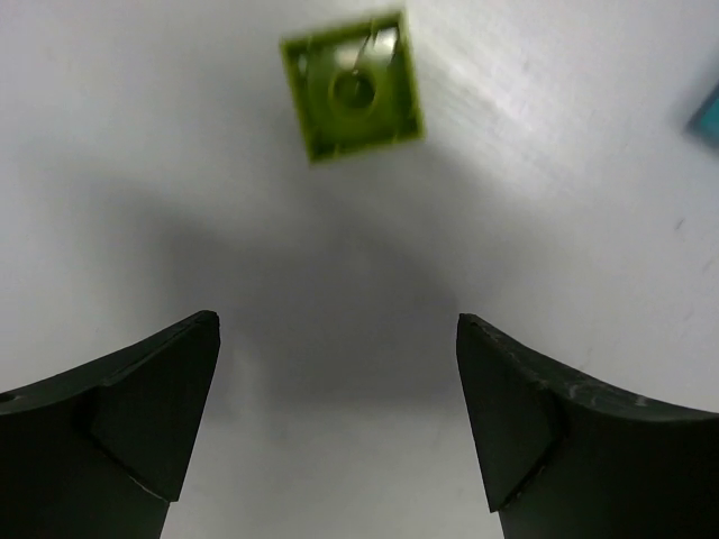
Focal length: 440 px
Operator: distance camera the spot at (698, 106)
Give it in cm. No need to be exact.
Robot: 13 centimetres
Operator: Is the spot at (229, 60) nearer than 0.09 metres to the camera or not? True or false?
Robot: False
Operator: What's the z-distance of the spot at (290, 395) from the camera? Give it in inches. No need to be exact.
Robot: 7 inches
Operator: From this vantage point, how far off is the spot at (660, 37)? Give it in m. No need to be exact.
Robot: 0.12 metres
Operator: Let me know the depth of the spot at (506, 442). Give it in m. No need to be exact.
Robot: 0.11 metres
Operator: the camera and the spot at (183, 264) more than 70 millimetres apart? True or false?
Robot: True
